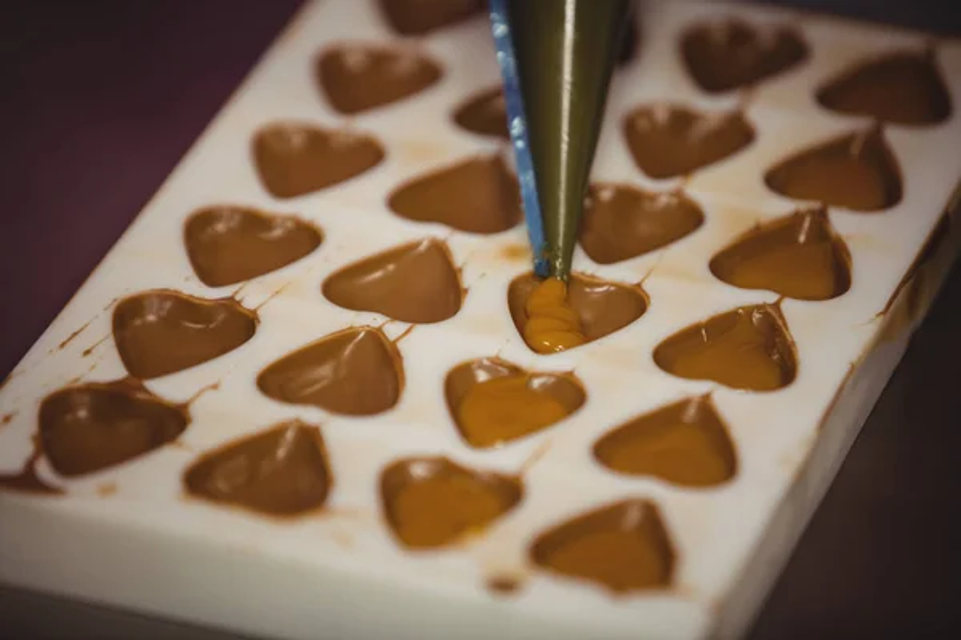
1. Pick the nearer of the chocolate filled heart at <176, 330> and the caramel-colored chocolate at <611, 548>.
caramel-colored chocolate
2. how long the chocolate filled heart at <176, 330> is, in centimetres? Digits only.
3.2
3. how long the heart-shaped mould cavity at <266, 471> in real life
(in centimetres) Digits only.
3.0
